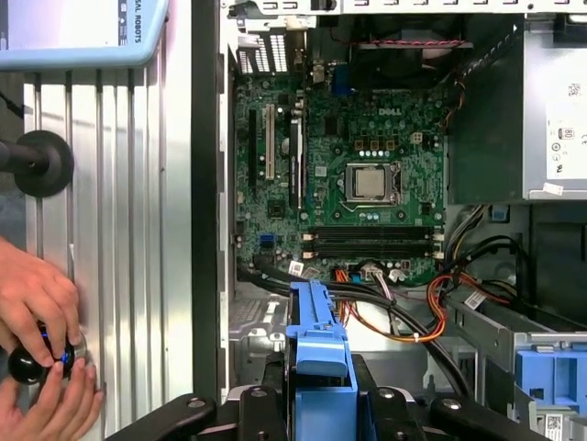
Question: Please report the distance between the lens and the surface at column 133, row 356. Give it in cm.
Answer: 45.6 centimeters

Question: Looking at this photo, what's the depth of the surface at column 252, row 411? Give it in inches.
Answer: 3.8 inches

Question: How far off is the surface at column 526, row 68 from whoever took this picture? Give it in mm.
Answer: 281 millimeters

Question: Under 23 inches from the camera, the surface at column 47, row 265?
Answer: Yes

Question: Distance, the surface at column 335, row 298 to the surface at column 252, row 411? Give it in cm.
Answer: 27.4 centimeters

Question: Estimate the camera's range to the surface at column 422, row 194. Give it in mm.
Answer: 424 millimeters

